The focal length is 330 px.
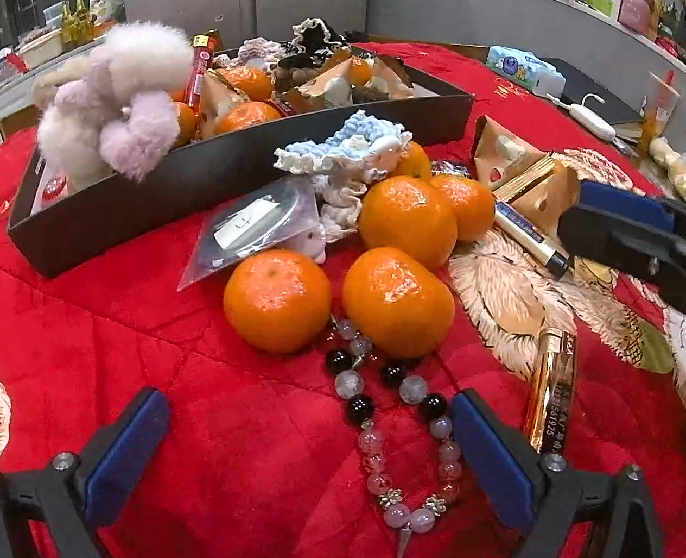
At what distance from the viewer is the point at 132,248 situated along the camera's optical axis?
5.60 inches

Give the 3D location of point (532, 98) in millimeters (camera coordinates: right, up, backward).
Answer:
(282, 263, -376)

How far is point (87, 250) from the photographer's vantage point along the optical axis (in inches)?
5.16

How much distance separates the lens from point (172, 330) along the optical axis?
11.8cm

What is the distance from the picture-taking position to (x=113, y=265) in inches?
5.30

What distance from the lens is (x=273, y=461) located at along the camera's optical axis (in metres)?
0.092

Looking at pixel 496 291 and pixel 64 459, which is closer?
pixel 64 459

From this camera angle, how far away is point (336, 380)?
110 millimetres

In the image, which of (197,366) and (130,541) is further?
(197,366)

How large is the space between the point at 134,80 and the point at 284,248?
105 mm

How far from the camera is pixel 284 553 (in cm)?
7.3

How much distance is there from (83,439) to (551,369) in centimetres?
18.1

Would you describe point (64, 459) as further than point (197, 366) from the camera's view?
No

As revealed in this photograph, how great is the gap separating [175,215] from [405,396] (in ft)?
0.451

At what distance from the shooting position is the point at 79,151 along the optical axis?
0.117 m

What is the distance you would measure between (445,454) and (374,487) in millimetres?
26

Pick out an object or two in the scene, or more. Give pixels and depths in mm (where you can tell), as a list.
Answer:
- plush toy (118, 101): 114 mm
- red tablecloth (37, 324): 107 mm
- tangerines (398, 302): 101 mm
- dark tray (221, 177): 154 mm
- bead bracelet (384, 432)

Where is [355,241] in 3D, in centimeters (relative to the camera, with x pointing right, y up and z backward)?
(0.6, 1.7, -15.1)
